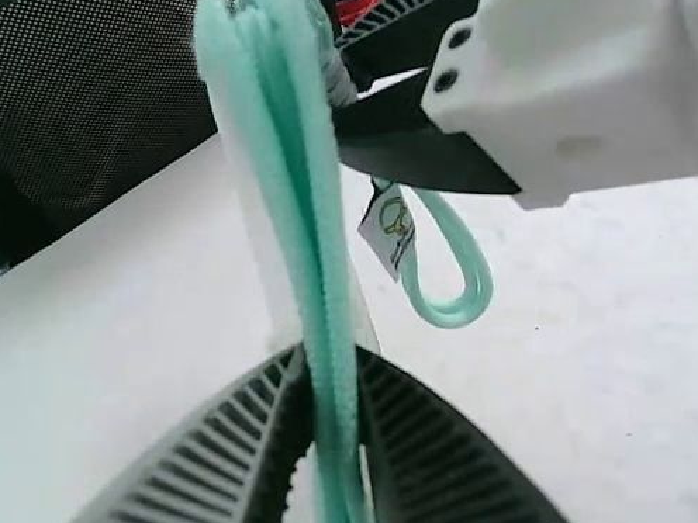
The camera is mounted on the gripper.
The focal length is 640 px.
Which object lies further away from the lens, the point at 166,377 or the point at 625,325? the point at 166,377
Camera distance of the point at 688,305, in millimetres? 278mm
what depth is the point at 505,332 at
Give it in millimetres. 295mm
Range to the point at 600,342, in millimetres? 280mm
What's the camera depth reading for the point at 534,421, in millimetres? 269mm
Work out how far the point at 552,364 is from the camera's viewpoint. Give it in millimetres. 280mm
